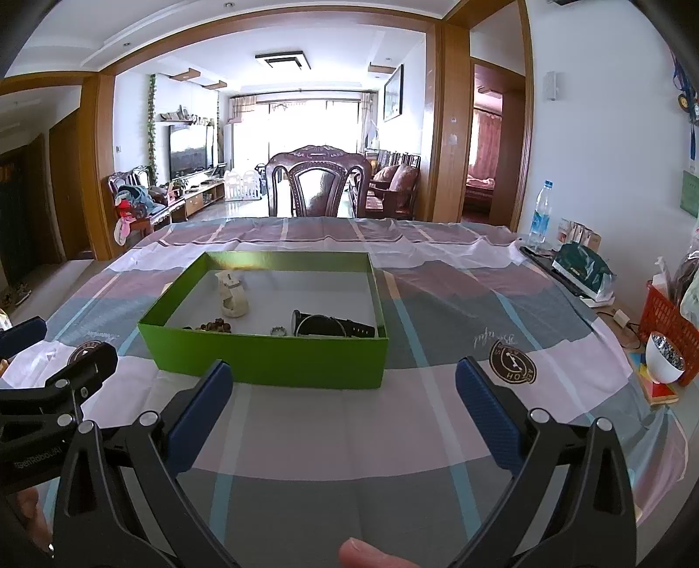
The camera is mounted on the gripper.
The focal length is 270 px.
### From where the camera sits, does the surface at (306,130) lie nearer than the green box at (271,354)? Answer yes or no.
No.

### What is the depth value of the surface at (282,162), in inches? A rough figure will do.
40 in.

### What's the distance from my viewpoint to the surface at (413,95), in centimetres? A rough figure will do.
258 cm.

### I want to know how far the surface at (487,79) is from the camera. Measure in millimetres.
2141 mm.

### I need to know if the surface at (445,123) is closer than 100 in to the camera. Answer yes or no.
Yes.

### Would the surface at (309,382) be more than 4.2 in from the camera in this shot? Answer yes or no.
Yes.

